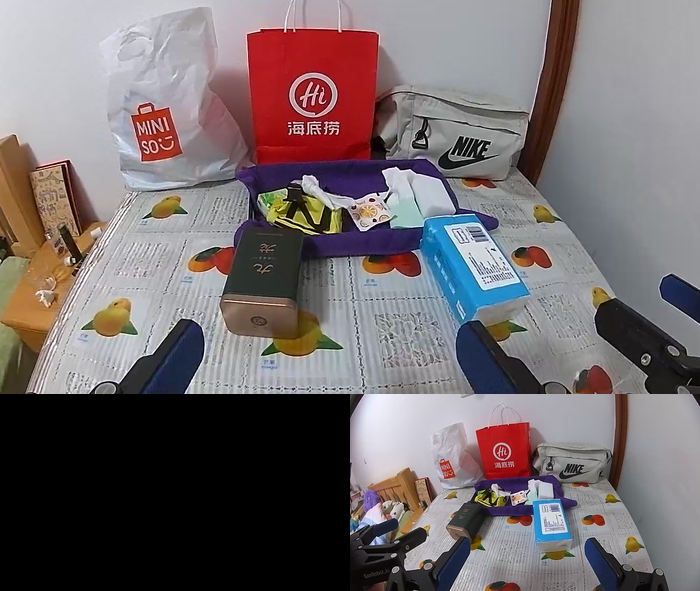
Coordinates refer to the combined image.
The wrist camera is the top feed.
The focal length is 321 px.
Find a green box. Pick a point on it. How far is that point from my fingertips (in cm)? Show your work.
Where the fingertips would meet: pixel (329, 317), depth ≈ 13.1 cm
Green box: pixel (266, 276), depth ≈ 33.3 cm
Forward = object depth − fingertip depth = 33.3 − 13.1 = 20.2 cm
Right of the fingertips ≈ -6.8 cm
Down from the fingertips ≈ 1.0 cm
Straight-line distance = √(forward² + right² + down²) = √(20.2² + (-6.8)² + 1.0²) = 21.3 cm
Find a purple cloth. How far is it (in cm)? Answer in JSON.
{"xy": [367, 237], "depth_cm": 43.3}
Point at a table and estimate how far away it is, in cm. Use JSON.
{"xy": [310, 393], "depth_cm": 29.5}
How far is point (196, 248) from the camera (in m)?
0.447
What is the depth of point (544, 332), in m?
0.346
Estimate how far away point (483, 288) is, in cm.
33.5
